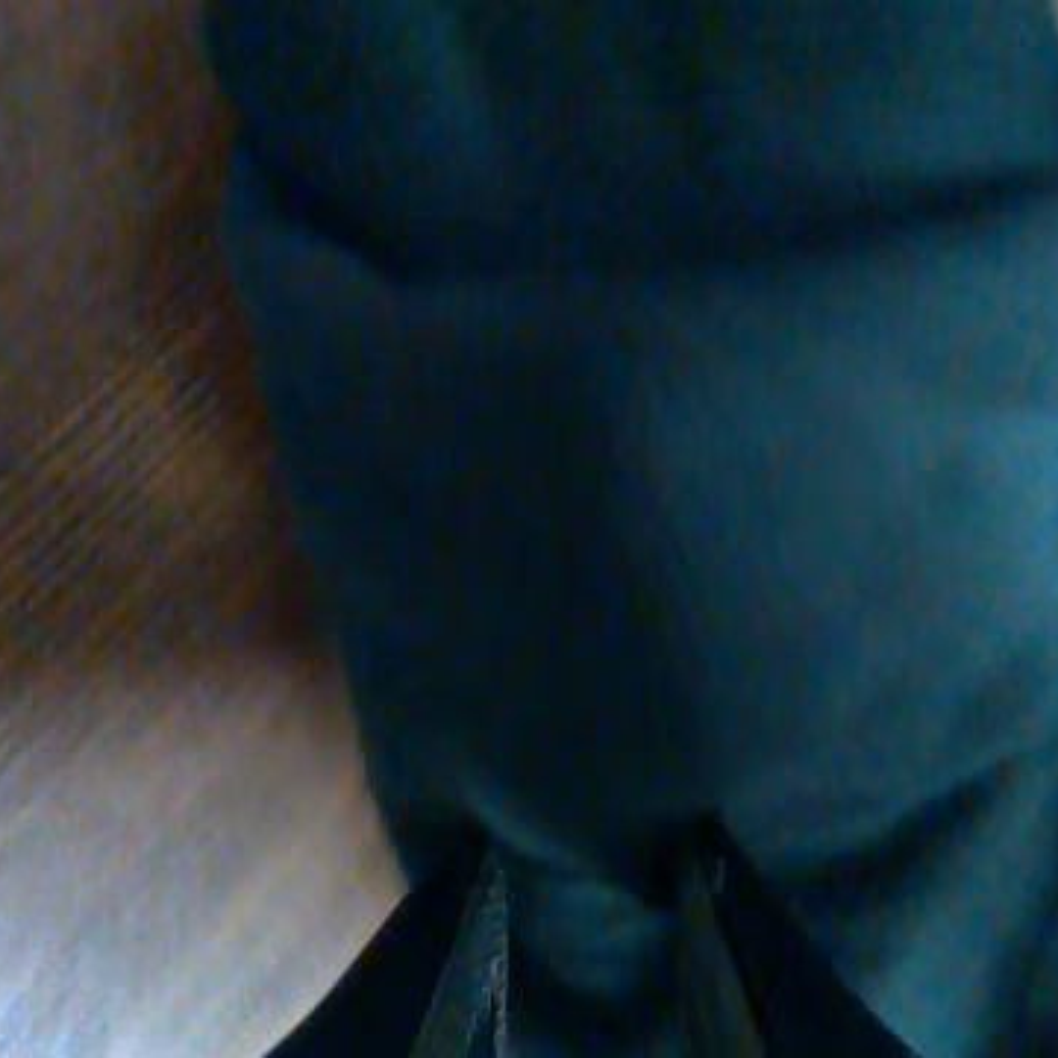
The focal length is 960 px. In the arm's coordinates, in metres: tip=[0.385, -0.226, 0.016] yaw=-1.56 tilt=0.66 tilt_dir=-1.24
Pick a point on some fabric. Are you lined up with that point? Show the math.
Fabric: pixel (745, 283)
Spot straight below the gripper: (560, 843)
Offset right in the picture ≈ 0.018 m
Offset up in the picture ≈ 0.057 m
Picture right, in the arm's axes = (cos(yaw), sin(yaw)) = (cos(-1.56), sin(-1.56)) = (0.011, -1.000)
Picture up, in the arm's axes = (-sin(yaw), cos(yaw)) = (1.000, 0.011)
Move = offset right * picture right + offset up * picture up = 0.018 * (0.011, -1.000) + 0.057 * (1.000, 0.011) = (0.057, -0.017) m
Target = tip + move = (0.385, -0.226) + (0.057, -0.017) = (0.442, -0.243) m
Distance to move = sqrt(0.057^2 + (-0.017)^2) = 0.059 m
Lined up (within 0.02 m)? 0.059 >= 0.02, so no
